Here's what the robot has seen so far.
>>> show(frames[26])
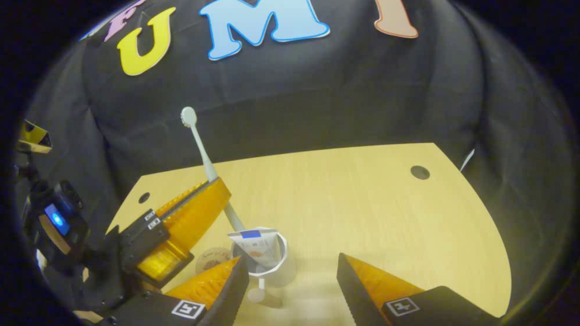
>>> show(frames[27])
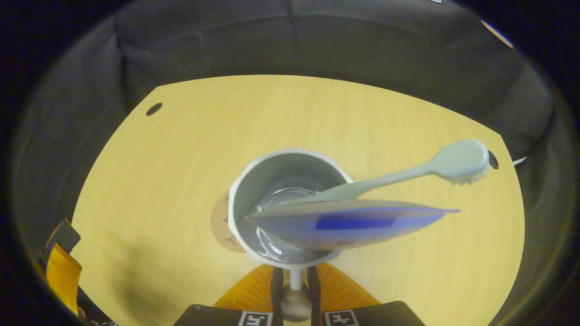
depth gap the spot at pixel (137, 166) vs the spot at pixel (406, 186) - 64 mm
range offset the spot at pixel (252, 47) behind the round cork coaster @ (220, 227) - 211 mm
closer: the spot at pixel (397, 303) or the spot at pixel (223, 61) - The spot at pixel (397, 303)
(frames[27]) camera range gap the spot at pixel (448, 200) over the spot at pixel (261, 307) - 134 mm
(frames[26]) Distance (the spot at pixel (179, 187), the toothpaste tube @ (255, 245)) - 469 mm
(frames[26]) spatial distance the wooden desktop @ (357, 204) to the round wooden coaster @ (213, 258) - 312 mm
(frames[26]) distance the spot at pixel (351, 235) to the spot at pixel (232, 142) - 505 mm
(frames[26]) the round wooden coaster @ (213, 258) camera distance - 295 mm
